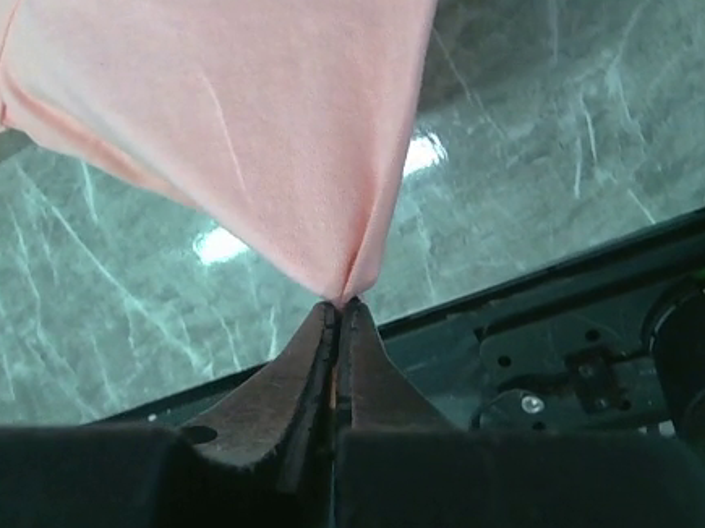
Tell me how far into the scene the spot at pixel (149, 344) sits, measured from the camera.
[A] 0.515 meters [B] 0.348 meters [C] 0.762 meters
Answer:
B
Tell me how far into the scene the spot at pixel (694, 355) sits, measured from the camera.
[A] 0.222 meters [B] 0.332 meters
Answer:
A
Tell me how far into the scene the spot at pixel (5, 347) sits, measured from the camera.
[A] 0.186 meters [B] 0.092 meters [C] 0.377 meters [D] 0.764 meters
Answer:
C
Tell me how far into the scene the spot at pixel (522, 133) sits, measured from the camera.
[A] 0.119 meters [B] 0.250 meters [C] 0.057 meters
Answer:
B
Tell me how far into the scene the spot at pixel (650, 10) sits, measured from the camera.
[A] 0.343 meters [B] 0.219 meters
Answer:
B
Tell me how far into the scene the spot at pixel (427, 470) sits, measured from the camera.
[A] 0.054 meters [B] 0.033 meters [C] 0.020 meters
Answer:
B
